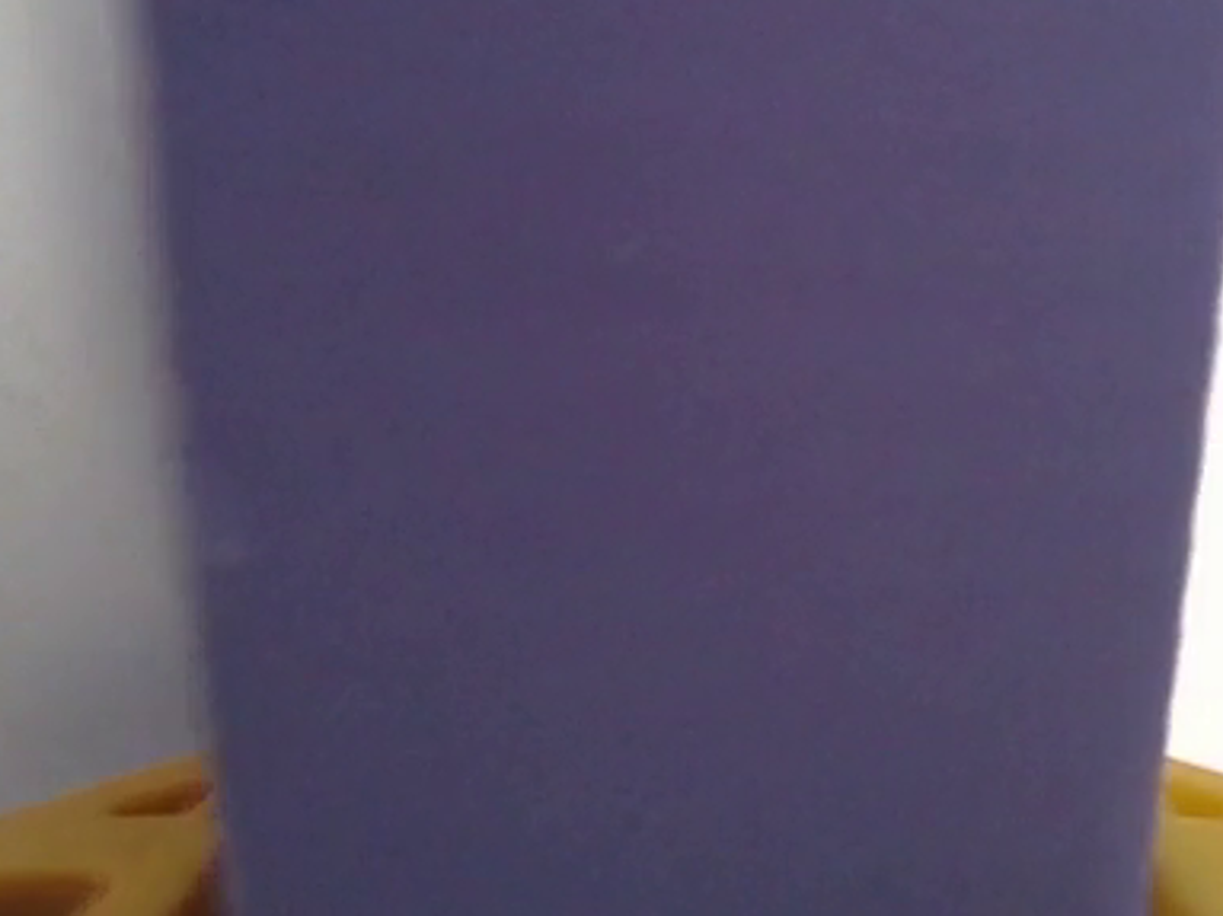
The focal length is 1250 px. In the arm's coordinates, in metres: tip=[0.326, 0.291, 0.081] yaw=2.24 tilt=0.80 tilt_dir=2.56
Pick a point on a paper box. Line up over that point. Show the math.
Paper box: pixel (694, 339)
Spot straight below the gripper: (255, 559)
Gap right in the picture ≈ -0.020 m (as if seen from straight overhead; perspective puts the point's pixel right of the landing spot)
Gap up in the picture ≈ 0.044 m
Picture right, in the arm's axes = (cos(yaw), sin(yaw)) = (cos(2.24), sin(2.24)) = (-0.620, 0.784)
Picture up, in the arm's axes = (-sin(yaw), cos(yaw)) = (-0.784, -0.620)
Move = gap right × picture right + gap up × picture up = -0.020 × (-0.620, 0.784) + 0.044 × (-0.784, -0.620) = (-0.022, -0.043) m
Target = tip + move = (0.326, 0.291) + (-0.022, -0.043) = (0.304, 0.248) m
Distance to move = √((-0.022)² + (-0.043)²) = 0.048 m
Lined up to begin with (within 0.02 m)? 0.048 ≥ 0.02, so no
